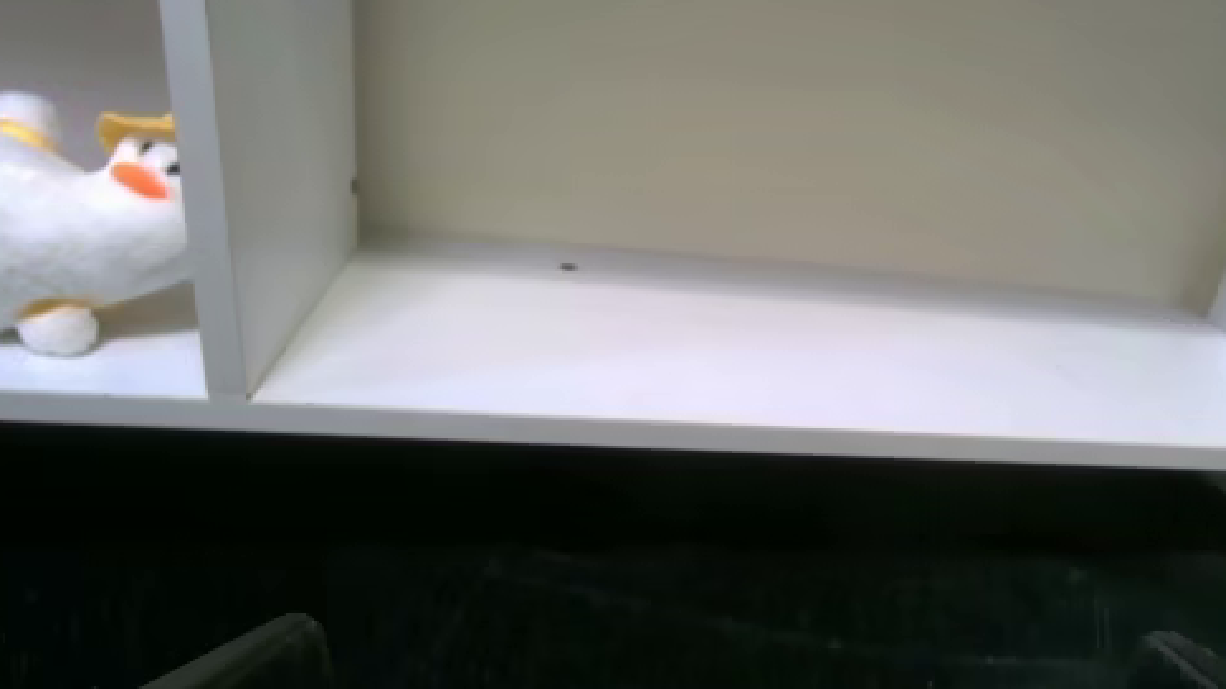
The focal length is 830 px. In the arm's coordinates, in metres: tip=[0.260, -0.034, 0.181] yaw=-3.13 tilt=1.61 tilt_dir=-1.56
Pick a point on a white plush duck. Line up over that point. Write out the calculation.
White plush duck: at (54, 239)
Going straight down, the gripper lands: below the picture
Offset right in the picture ≈ -0.241 m
Offset up in the picture ≈ 0.207 m
Picture right, in the arm's axes = (cos(yaw), sin(yaw)) = (cos(-3.13), sin(-3.13)) = (-1.000, -0.012)
Picture up, in the arm's axes = (-sin(yaw), cos(yaw)) = (0.012, -1.000)
Move = offset right * picture right + offset up * picture up = -0.241 * (-1.000, -0.012) + 0.207 * (0.012, -1.000) = (0.243, -0.204) m
New position = tip + move = (0.260, -0.034) + (0.243, -0.204) = (0.503, -0.238) m
Length of the move = sqrt(0.243^2 + (-0.204)^2) = 0.317 m
Lined up before the move (within 0.02 m)? 0.317 >= 0.02, so no
